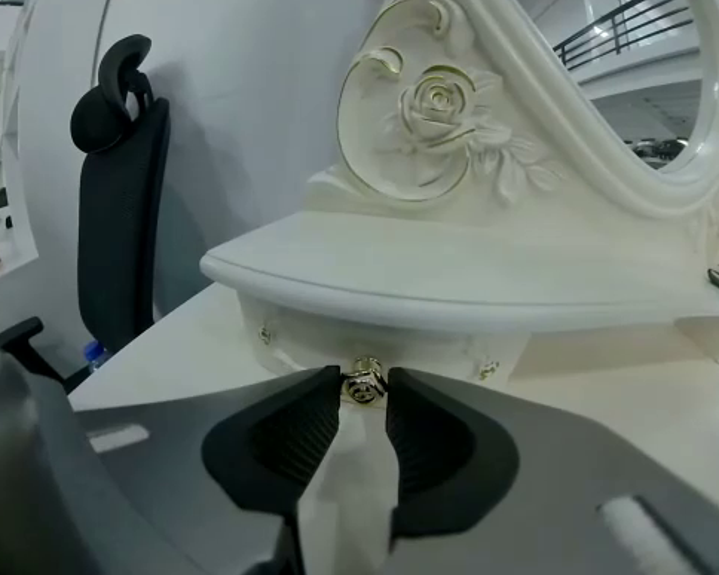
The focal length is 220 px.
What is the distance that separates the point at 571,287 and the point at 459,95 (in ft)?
0.483

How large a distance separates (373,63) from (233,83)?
24.3cm

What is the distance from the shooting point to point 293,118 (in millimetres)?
232

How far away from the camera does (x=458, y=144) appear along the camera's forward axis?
143mm

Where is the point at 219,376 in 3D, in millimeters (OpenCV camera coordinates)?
(-102, 67, 149)

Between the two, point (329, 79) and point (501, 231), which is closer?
point (501, 231)

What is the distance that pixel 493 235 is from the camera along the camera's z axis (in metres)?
0.160

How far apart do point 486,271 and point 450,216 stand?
0.301 ft

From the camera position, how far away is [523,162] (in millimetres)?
144

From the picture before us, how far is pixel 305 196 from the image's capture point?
0.637 ft

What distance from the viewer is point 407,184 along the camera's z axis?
0.567ft

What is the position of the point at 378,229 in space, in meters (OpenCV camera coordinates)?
(0.013, -0.041, 0.154)

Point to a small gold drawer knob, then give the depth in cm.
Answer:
(367,384), 11.0 cm

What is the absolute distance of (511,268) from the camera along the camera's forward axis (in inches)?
4.27

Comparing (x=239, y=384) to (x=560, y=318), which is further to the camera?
(x=239, y=384)

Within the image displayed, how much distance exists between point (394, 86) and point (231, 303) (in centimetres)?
26.2

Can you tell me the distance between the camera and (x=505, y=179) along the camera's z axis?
0.504ft

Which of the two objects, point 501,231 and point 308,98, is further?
point 308,98
